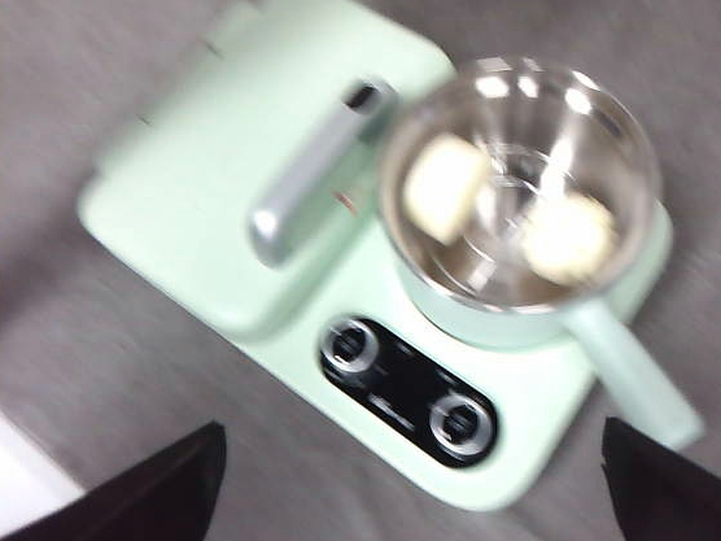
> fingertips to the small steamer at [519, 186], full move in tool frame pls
Travel 6.7 centimetres right, 0.4 centimetres up and 27.1 centimetres forward.
